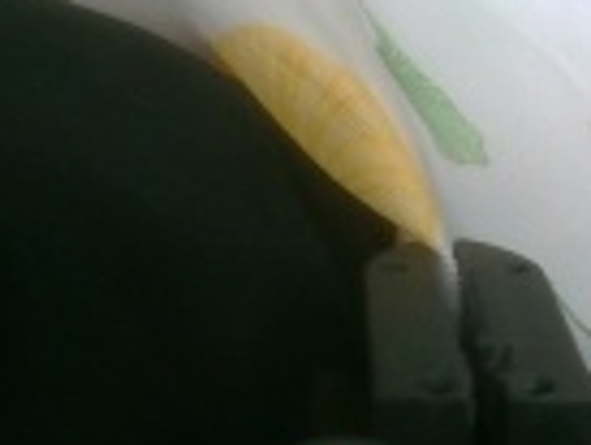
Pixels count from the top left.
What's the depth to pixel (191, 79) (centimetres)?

16.4cm

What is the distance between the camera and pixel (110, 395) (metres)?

0.139m

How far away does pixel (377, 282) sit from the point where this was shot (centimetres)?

9.8cm

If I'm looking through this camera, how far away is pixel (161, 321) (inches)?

5.4in

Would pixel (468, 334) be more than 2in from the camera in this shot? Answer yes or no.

yes

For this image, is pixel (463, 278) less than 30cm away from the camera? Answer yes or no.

yes

